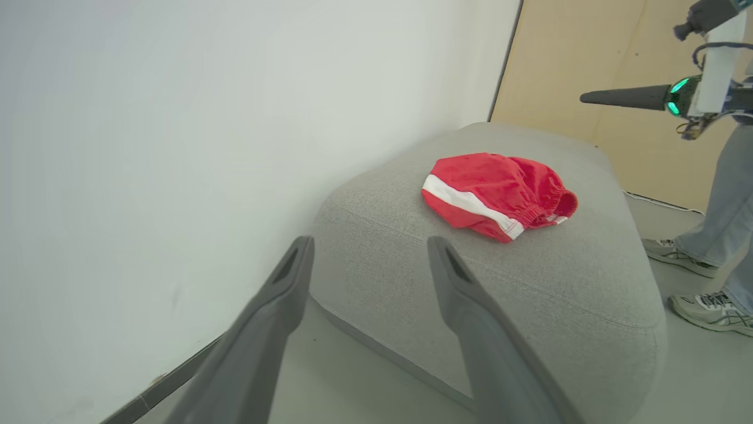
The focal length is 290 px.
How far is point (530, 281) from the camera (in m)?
0.366
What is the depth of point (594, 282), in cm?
35.3
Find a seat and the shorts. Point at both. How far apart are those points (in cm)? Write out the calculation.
Seat: pixel (530, 283), depth ≈ 36.4 cm
Shorts: pixel (500, 194), depth ≈ 41.3 cm
Offset across the image ≈ 11.7 cm
Depth offset = 41.3 − 36.4 = 4.9 cm
Total distance = √(offset across the image² + depth offset²) = √(11.7² + 4.9²) = 12.7 cm
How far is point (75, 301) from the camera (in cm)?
33.0
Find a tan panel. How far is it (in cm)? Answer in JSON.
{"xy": [588, 47], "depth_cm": 130.7}
